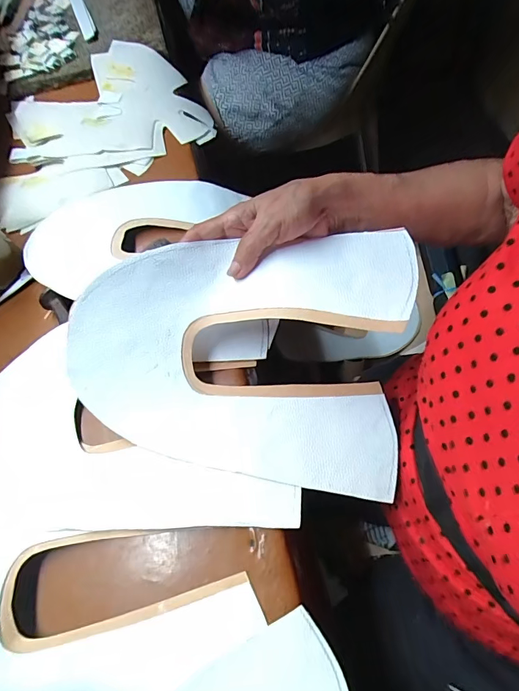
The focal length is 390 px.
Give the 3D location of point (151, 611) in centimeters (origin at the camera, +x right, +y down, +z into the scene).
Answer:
(-8.3, 20.6, 29.8)

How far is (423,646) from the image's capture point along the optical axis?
0.367 meters

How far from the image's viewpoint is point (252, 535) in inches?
12.54

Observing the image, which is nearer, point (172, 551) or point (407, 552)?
point (172, 551)

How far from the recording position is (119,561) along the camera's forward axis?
31.8 cm

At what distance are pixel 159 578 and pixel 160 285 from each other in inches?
9.54

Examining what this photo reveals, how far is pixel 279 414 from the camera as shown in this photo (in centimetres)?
35.2

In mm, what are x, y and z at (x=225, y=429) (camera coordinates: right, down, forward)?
(-31, 76, 347)

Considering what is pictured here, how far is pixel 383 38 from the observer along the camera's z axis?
2.169 ft

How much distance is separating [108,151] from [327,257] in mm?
373

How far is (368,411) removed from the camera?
0.363m

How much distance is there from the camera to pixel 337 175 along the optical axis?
0.331m

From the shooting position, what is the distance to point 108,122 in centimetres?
54.7

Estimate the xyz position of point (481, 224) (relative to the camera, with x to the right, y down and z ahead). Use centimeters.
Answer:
(20.2, -11.1, 35.4)

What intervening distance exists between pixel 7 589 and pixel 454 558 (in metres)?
0.348

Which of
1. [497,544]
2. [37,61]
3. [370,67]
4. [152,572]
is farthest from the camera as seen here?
[370,67]

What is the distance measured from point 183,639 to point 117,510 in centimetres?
11.0

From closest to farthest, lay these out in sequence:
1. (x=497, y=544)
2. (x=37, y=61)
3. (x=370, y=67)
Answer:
(x=497, y=544) → (x=37, y=61) → (x=370, y=67)

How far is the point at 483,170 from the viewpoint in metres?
0.338

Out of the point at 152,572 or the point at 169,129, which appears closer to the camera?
the point at 152,572

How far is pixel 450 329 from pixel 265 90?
24.12 inches

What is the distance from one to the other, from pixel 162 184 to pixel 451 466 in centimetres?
44.9

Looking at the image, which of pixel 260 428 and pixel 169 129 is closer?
pixel 260 428
